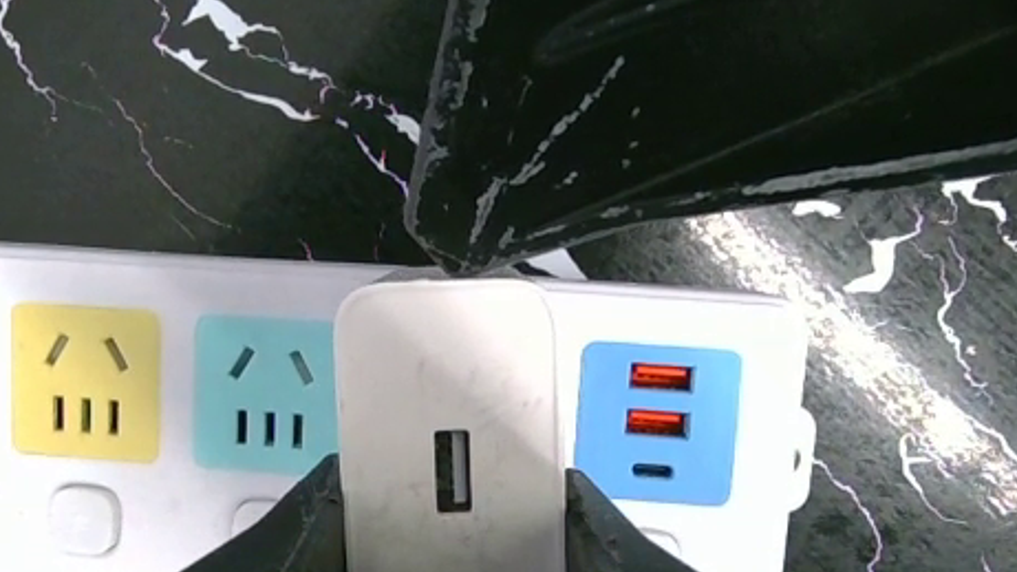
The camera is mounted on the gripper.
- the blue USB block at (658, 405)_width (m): 0.033
